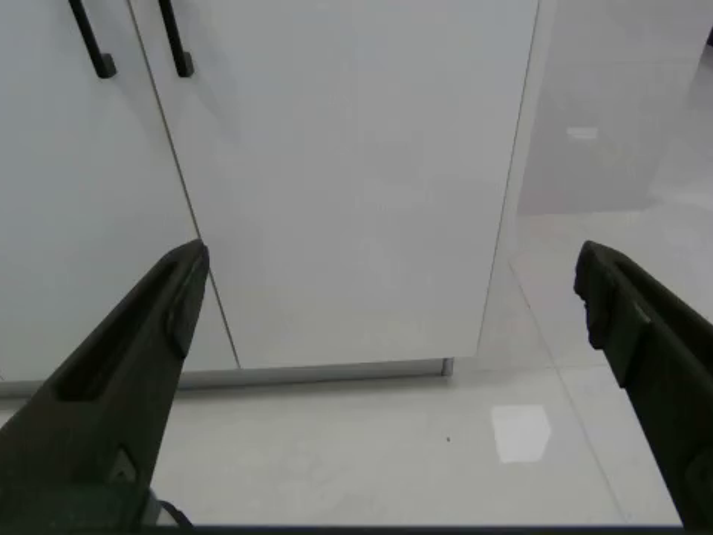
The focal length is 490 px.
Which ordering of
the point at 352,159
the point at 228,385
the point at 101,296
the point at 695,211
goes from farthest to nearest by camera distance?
the point at 695,211 → the point at 228,385 → the point at 101,296 → the point at 352,159

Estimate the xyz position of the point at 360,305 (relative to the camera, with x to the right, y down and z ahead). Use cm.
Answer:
(0.4, 5.6, 70.4)

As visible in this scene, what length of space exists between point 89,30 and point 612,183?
3.953 feet

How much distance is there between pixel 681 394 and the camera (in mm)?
81

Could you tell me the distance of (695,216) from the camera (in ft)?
3.93

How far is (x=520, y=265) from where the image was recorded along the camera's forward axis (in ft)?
3.55

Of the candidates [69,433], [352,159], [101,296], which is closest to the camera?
[69,433]

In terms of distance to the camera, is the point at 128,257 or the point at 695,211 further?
the point at 695,211

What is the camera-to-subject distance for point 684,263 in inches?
42.10

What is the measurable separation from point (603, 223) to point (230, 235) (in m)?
0.97

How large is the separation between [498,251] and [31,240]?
23.71 inches

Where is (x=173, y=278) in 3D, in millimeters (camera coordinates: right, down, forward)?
(-40, 3, 106)

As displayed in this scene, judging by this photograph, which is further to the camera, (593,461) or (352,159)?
(593,461)

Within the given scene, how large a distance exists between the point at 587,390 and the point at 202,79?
76.0cm

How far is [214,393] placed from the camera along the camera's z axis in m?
0.88

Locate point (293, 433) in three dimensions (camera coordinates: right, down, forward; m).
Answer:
(-0.106, 0.276, 0.805)

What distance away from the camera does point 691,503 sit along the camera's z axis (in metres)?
0.08

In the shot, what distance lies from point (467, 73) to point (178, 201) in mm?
362

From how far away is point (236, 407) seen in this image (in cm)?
84.8

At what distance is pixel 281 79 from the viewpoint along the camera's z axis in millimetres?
501

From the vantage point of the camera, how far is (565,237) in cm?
115.4

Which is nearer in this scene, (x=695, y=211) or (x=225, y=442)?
(x=225, y=442)

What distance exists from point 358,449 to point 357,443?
0.01m
